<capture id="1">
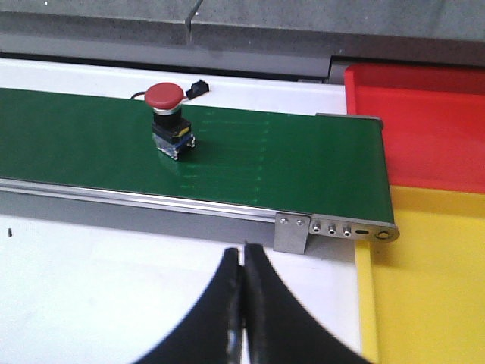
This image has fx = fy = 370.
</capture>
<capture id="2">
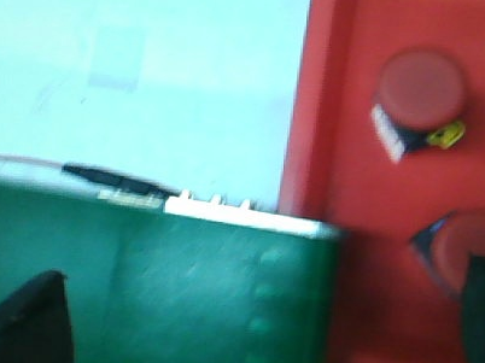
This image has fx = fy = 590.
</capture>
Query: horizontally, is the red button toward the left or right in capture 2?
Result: right
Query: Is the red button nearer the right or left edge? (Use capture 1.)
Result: left
